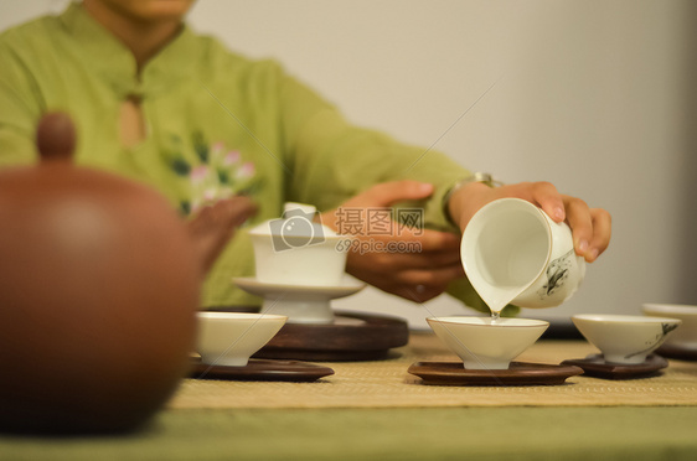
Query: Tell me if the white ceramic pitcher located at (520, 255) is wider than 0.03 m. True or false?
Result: true
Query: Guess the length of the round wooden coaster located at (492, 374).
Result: approx. 0.108 m
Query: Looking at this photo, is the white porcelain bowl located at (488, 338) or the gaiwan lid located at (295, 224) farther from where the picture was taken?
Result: the gaiwan lid
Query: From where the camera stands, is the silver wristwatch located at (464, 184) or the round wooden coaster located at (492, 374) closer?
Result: the round wooden coaster
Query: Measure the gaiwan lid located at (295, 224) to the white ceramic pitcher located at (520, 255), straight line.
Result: approx. 0.167 m
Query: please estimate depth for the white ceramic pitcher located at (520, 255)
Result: approx. 0.855 m
